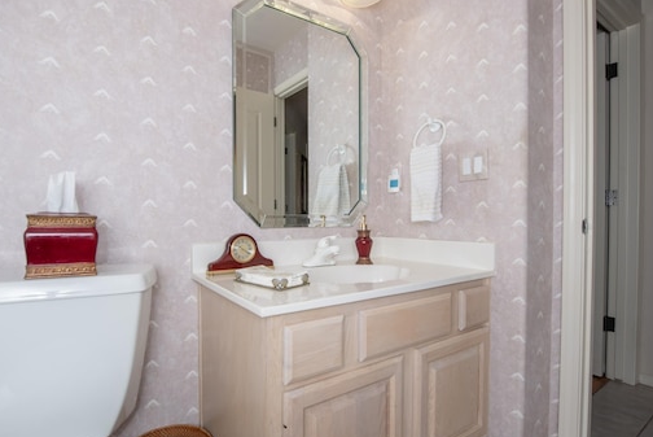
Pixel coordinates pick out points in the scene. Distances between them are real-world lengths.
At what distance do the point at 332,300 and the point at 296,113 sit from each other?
2.96ft

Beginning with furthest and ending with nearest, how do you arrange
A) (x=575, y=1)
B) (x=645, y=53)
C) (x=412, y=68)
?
(x=645, y=53)
(x=412, y=68)
(x=575, y=1)

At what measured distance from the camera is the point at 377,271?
4.96 ft

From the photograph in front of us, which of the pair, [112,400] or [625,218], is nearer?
[112,400]

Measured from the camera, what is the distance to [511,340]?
1349mm

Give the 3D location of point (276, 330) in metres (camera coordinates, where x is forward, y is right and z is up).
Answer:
(0.83, -0.12, -0.27)

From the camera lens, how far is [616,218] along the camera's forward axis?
2.24m

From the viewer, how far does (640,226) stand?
2.18 metres

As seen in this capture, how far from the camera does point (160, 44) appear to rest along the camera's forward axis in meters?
1.15

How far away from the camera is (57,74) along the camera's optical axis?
980 mm

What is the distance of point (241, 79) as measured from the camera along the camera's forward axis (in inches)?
52.4

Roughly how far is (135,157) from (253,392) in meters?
0.82

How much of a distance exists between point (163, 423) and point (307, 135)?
1239mm

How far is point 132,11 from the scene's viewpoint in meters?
1.10

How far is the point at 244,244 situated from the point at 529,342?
111cm

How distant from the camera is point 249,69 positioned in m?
1.35

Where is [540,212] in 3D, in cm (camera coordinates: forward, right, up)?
(137, 81, 3)

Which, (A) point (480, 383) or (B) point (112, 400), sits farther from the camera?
(A) point (480, 383)

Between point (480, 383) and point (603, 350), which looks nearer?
point (480, 383)

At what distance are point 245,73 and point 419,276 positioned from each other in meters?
1.01

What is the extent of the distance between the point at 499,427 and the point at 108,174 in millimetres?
1681

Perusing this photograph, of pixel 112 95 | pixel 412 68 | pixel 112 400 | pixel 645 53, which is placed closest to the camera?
pixel 112 400

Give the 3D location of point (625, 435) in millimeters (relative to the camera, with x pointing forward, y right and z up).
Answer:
(1688, 1353, -984)
